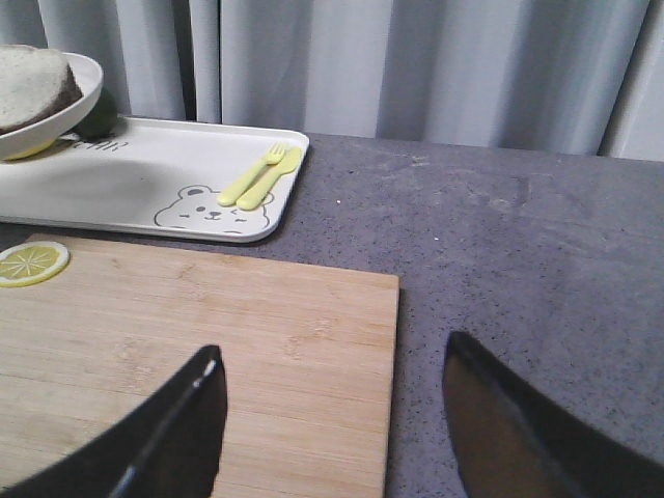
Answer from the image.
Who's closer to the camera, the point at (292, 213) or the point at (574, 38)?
the point at (292, 213)
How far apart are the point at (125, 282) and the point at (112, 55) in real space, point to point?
49.5 cm
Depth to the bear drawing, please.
53.1 cm
